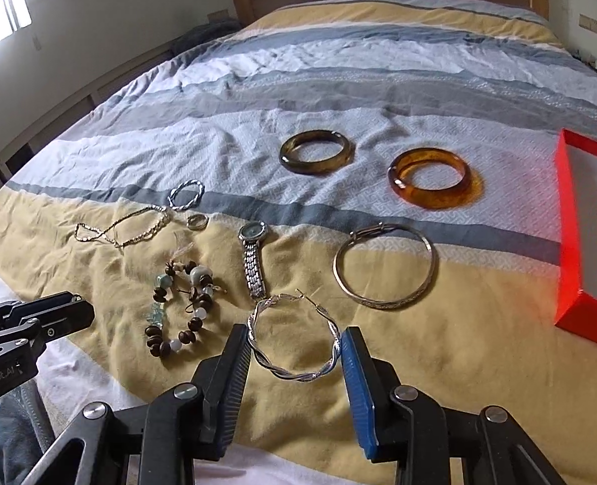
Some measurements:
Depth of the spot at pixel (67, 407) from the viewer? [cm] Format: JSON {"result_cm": 14.7}
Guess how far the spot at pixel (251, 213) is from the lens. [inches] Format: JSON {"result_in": 10.4}
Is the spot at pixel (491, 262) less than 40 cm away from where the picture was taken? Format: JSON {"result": true}
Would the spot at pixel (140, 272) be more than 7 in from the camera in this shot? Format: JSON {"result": true}
